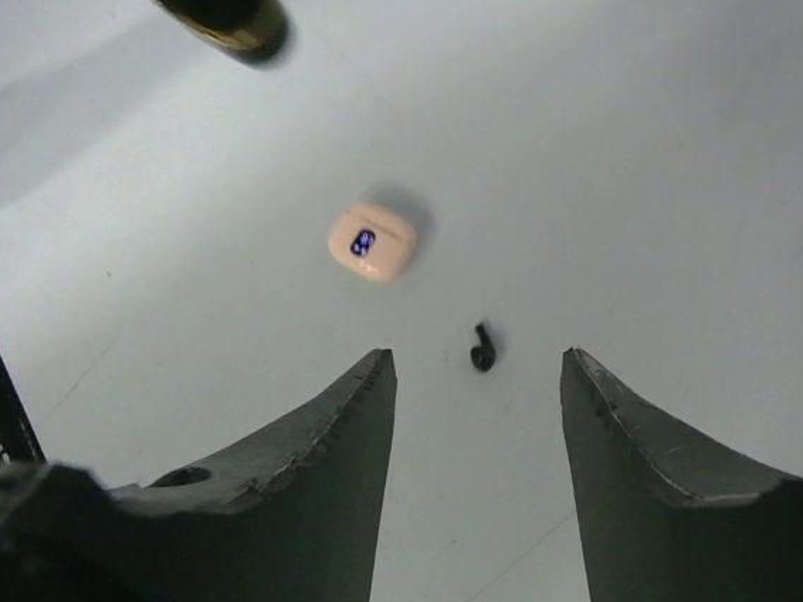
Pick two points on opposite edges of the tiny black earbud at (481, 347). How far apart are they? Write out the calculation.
Real size ≈ 2.9 cm
Endpoints: (478, 326), (486, 370)
Size in pixels = √((486 - 478)² + (370 - 326)²) = 45 px
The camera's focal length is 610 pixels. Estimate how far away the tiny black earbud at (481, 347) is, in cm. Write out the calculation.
Depth = focal length · real size / size in pixels = 610 · 2.9 / 45 = 39.3 cm
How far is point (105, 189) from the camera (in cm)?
43.4
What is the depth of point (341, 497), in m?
0.090
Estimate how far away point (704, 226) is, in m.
0.403
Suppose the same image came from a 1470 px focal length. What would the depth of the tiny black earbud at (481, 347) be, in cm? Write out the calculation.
Depth = focal length · real size / size in pixels = 1470 · 2.9 / 45 = 94.7 cm
